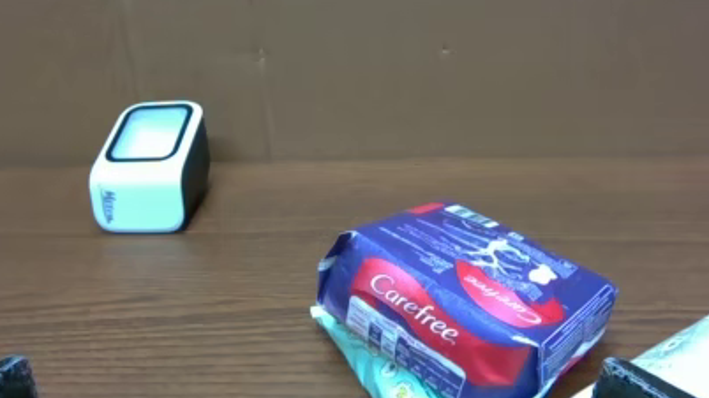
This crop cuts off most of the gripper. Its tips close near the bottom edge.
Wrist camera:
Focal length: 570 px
Input: distance from fingertips to the white barcode scanner?
Options: 6.5 centimetres | 12.3 centimetres | 44.1 centimetres | 23.3 centimetres
Output: 44.1 centimetres
Input: distance from fingertips to the purple-and-red Carefree pack?
Options: 13.4 centimetres | 9.1 centimetres | 19.6 centimetres | 28.6 centimetres
Output: 19.6 centimetres
